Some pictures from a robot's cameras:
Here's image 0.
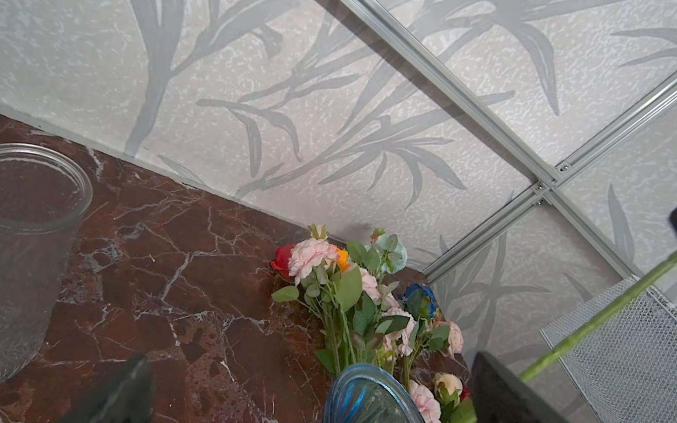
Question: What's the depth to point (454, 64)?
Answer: Roughly 57.8 cm.

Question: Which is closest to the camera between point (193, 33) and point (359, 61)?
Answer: Point (193, 33).

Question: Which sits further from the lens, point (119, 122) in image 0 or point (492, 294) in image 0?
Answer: Point (492, 294) in image 0.

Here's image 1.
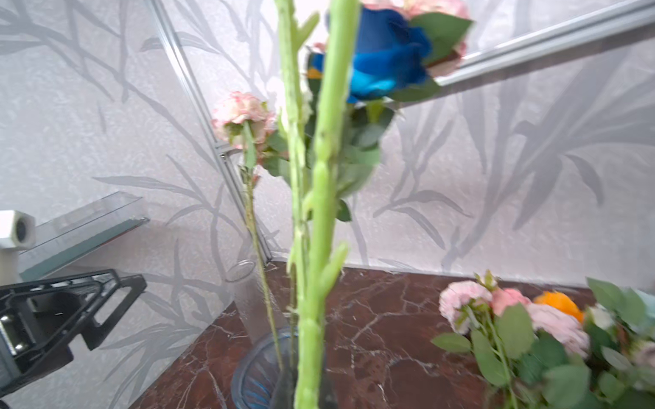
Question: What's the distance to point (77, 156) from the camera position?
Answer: Roughly 60.7 cm.

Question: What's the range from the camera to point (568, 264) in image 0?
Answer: Roughly 77.8 cm.

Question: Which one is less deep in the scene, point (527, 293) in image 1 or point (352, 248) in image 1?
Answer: Point (527, 293) in image 1.

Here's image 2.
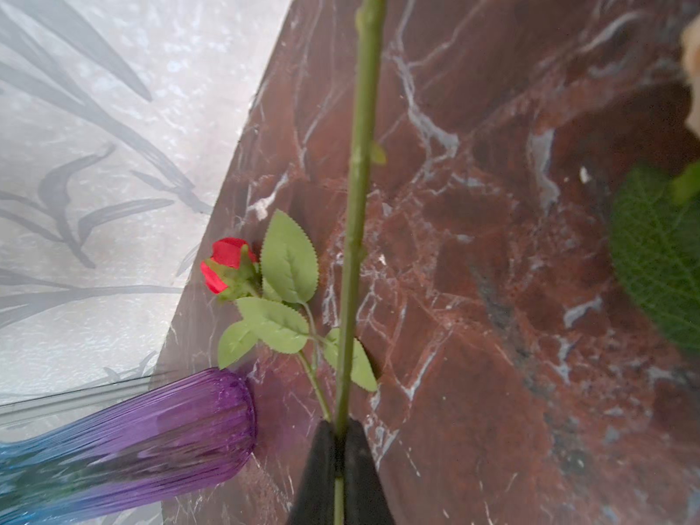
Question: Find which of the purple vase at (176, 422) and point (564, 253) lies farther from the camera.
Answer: The purple vase at (176, 422).

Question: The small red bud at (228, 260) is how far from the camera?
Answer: Roughly 27.8 cm.

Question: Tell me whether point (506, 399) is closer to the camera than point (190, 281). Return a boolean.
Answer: True

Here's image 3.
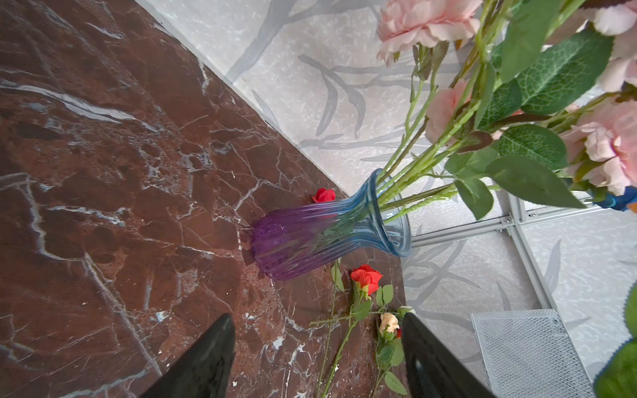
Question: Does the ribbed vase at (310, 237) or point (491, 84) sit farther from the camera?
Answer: The ribbed vase at (310, 237).

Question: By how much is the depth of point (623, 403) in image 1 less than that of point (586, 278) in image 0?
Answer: 41.7 cm.

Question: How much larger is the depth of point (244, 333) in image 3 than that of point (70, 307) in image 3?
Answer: Roughly 11.2 cm.

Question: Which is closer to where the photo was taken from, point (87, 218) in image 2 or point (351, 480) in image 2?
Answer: Point (351, 480) in image 2.

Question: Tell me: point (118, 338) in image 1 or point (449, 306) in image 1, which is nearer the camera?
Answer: Point (449, 306) in image 1.

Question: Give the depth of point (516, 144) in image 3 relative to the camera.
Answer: Roughly 16.2 cm.

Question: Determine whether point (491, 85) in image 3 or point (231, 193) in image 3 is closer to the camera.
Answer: Point (491, 85) in image 3.

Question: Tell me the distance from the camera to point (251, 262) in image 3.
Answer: Roughly 34.9 cm.

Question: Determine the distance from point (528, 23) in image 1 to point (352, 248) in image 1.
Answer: Roughly 55.0 cm.

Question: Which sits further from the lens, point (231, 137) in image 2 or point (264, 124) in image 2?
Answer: Point (231, 137) in image 2.

